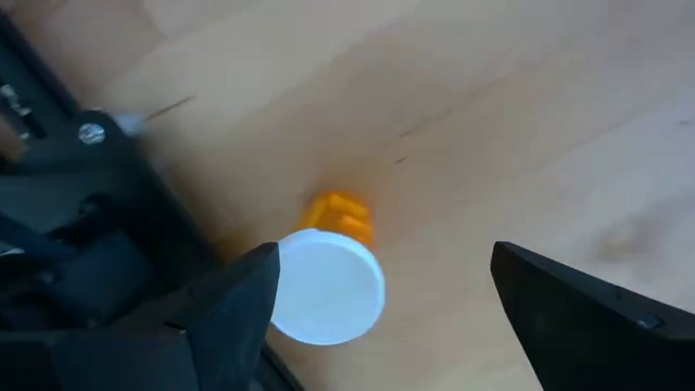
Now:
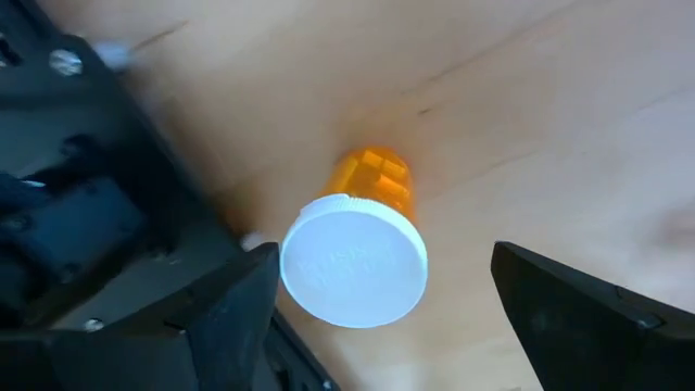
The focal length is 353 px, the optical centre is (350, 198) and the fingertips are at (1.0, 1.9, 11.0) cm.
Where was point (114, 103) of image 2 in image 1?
[131, 167]
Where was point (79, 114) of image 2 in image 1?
[97, 177]
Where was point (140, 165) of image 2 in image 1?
[151, 220]
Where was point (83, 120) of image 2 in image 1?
[100, 182]
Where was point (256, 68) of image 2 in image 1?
[253, 132]
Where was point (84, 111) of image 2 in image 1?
[102, 174]
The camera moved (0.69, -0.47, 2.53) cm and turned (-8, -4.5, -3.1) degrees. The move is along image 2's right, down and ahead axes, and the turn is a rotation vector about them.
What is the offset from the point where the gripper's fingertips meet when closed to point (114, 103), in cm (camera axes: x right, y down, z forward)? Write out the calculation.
Match in image 1: (131, 167)
Lens distortion: small
Corrected for the turn = (131, 167) rotated by (8, 4.5, 3.1) degrees = (166, 108)
Parallax in x = 166 - 114 = 52 px
Pixels from centre = 166 - 350 = -184 px
Depth = (focal length · move right - pixels from centre · move ahead) / parallax = (353 · 0.69 - (-184) · 2.53) / 52 = (243.57 - (-465.52)) / 52 = 709.09 / 52 = 13.6 cm
Right of the camera = (x - centre x) · depth / focal length = (114 - 350) · 13.6 / 353 = -9.1 cm
Down from the camera = (y - centre y) · depth / focal length = (103 - 198) · 13.6 / 353 = -3.7 cm
From the fingertips = (right, down, depth) - fingertips = (-9.1, -3.7, 13.6) - (1.0, 1.9, 11.0) = (-10.1, -5.6, 2.6) cm
If I closed now, would that point be between the fingertips? no
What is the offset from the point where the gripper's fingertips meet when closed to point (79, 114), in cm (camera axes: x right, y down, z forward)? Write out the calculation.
Match in image 1: (97, 177)
Lens distortion: small
Corrected for the turn = (97, 177) rotated by (8, 4.5, 3.1) degrees = (135, 117)
Parallax in x = 135 - 79 = 56 px
Pixels from centre = 135 - 350 = -215 px
Depth = (focal length · move right - pixels from centre · move ahead) / parallax = (353 · 0.69 - (-215) · 2.53) / 56 = (243.57 - (-543.95)) / 56 = 787.52 / 56 = 14.1 cm
Right of the camera ≈ -11.0 cm
Down from the camera ≈ -3.4 cm
From the fingertips = (right, down, depth) - fingertips = (-11.0, -3.4, 14.1) - (1.0, 1.9, 11.0) = (-12.0, -5.3, 3.1) cm
If I closed now, would that point be between the fingertips? no
